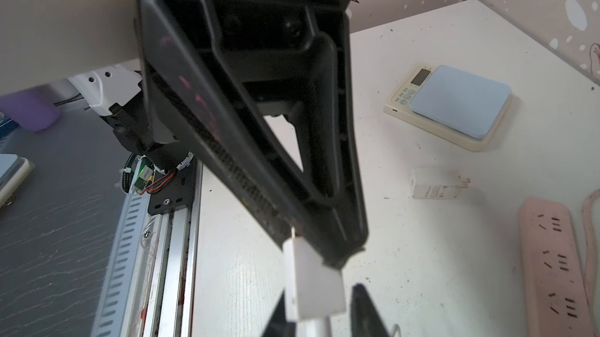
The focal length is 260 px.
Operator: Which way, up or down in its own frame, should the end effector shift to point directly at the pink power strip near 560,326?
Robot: It's down.
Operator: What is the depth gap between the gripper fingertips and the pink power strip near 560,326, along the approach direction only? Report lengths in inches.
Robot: Roughly 3.7 in ahead of the tips.
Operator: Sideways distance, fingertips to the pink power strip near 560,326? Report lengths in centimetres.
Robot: My estimate is 22.8 cm right.
